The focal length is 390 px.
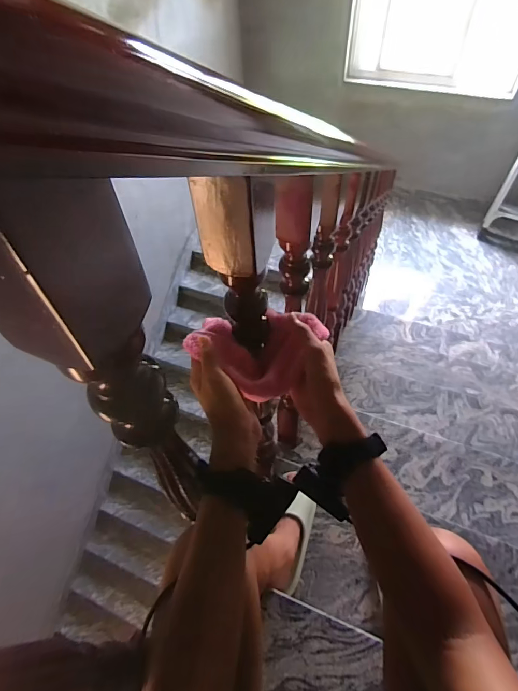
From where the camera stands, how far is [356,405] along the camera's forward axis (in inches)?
51.96

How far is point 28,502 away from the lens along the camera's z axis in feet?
6.715

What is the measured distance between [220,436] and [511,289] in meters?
2.688

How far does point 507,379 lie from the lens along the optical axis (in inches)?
56.85

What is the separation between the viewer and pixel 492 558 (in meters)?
0.784

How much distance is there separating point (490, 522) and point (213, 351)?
2.965ft

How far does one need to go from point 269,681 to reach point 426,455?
2.212 ft

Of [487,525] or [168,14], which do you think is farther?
[168,14]

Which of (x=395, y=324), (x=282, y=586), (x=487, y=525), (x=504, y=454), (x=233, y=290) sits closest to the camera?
(x=233, y=290)

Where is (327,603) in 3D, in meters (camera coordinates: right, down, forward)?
(0.134, 0.503, 0.750)

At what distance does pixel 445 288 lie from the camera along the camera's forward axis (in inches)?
89.77

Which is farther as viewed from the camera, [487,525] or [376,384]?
[376,384]

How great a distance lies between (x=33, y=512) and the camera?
6.816ft

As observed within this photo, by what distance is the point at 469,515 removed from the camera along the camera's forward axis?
3.116 ft

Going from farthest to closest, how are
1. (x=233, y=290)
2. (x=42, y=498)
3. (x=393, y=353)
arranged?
(x=42, y=498), (x=393, y=353), (x=233, y=290)

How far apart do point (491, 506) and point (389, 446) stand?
10.77 inches

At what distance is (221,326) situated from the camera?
1.505 feet

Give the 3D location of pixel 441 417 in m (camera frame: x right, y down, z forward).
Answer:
(0.589, 0.232, 1.247)

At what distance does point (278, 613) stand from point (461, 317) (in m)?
1.771

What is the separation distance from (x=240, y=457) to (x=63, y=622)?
2629mm

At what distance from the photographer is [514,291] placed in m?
2.443

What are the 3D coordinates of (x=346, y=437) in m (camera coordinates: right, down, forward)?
(0.091, 0.096, 0.400)

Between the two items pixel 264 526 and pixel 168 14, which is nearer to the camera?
pixel 264 526
